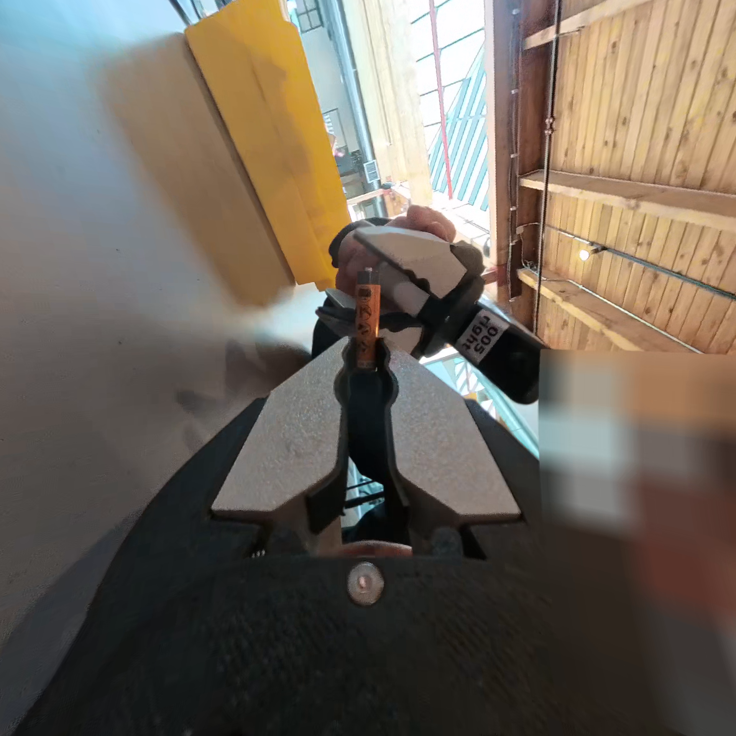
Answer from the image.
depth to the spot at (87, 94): 5in
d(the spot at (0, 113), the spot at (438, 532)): 7in
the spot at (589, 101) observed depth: 118in
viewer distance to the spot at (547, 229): 164in
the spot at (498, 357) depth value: 9in
